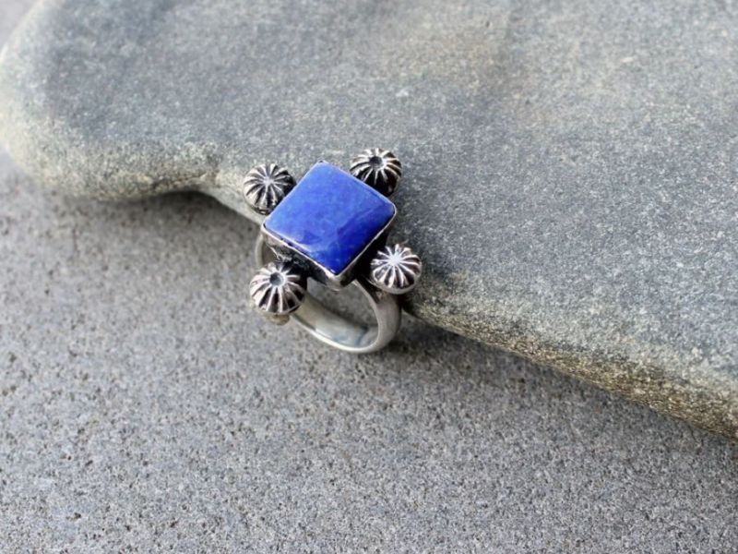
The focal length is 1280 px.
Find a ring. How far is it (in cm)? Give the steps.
Pixel: (331, 246)
Opposite edges: (311, 169), (359, 352)
Size in pixels = √((359 - 311)² + (352 - 169)²) = 189 px
True size ≈ 2.6 cm
Distance from the camera = focal length × true size / size in pixels = 1280 × 2.6 / 189 = 17.6 cm
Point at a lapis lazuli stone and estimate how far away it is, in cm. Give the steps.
Pixel: (330, 217)
Opposite edges: (264, 223), (394, 210)
Size in pixels = √((394 - 264)² + (223 - 210)²) = 131 px
True size ≈ 1.8 cm
Distance from the camera = focal length × true size / size in pixels = 1280 × 1.8 / 131 = 17.6 cm
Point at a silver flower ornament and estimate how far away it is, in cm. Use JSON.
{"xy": [278, 290], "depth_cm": 17.5}
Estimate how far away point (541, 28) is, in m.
0.199
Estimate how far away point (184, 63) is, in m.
0.199
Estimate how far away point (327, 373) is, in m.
0.193
